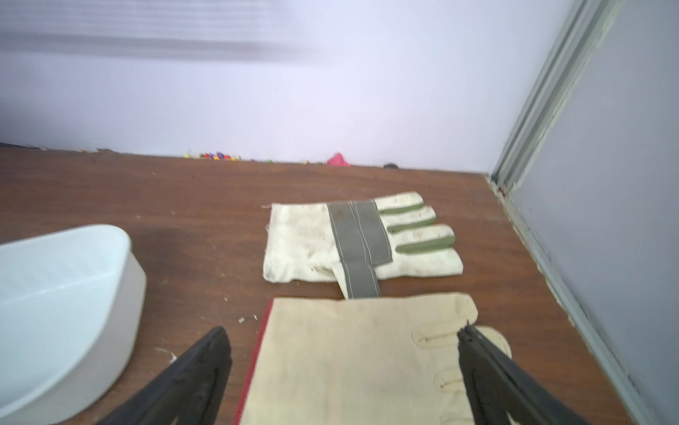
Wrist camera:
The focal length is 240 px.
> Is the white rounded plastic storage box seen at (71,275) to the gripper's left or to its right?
left
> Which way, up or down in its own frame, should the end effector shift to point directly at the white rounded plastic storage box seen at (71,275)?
down
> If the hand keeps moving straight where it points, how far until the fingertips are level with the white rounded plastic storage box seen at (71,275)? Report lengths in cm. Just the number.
14.4
